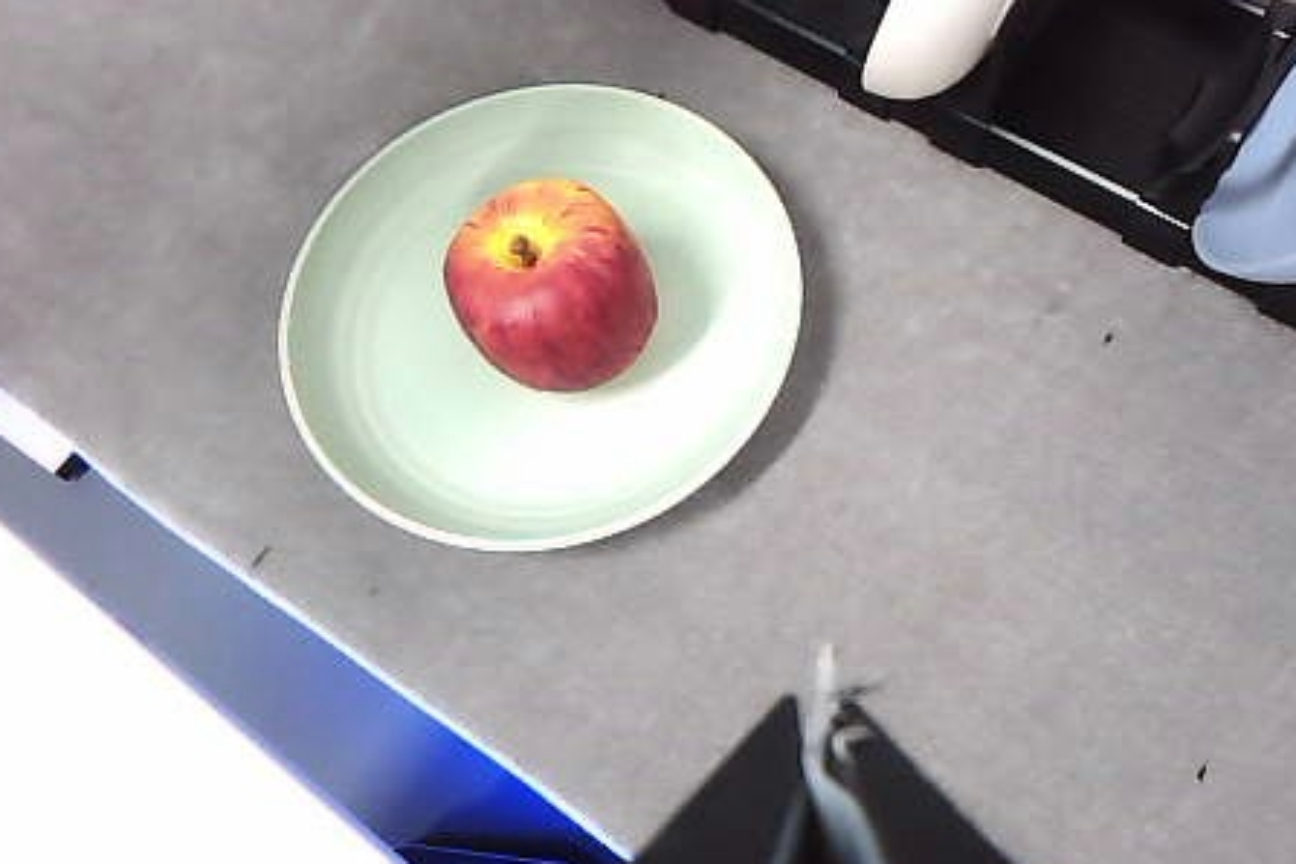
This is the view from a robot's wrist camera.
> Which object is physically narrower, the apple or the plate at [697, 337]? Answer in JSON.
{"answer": "apple"}
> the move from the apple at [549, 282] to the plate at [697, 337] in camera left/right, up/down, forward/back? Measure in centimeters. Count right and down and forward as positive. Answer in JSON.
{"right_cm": 4.5, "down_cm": 1.2, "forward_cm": 6.1}
